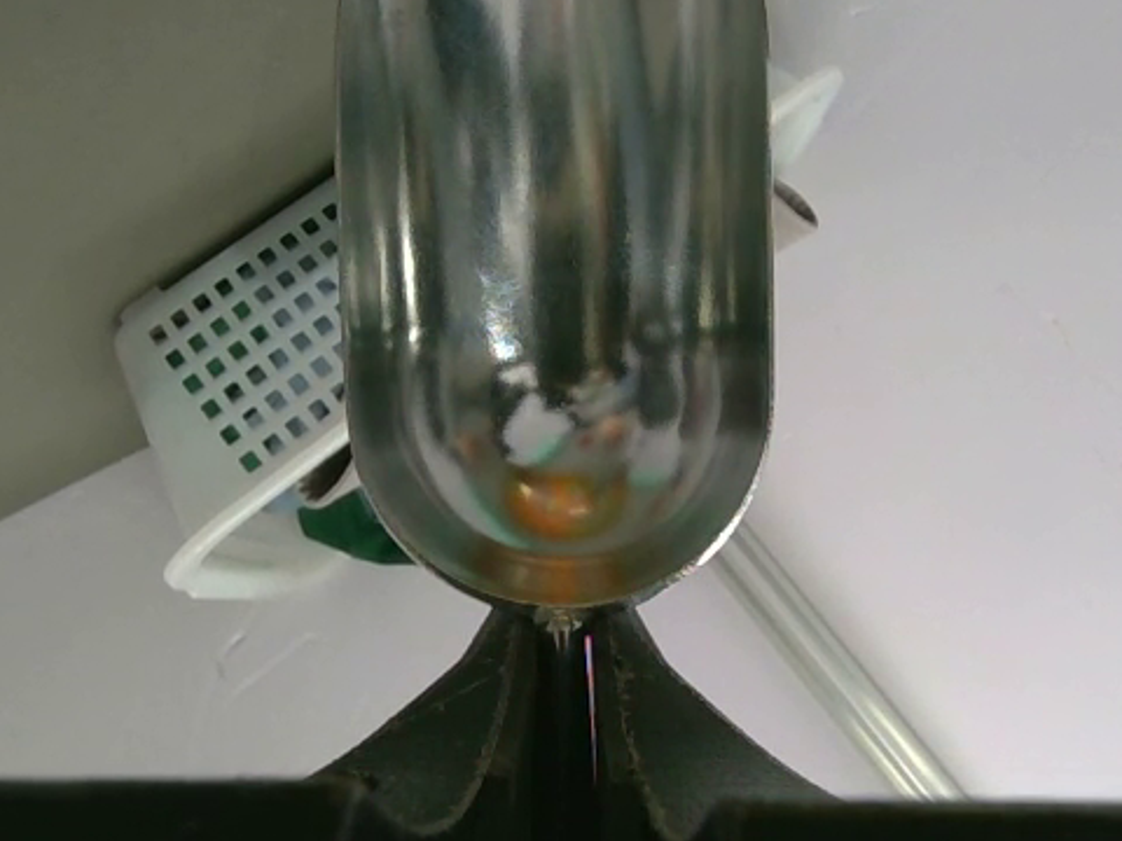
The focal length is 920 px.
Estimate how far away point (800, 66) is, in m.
0.509
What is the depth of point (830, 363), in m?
0.595
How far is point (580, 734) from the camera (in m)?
0.096
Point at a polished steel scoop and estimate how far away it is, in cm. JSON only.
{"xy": [555, 146], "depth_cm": 10.5}
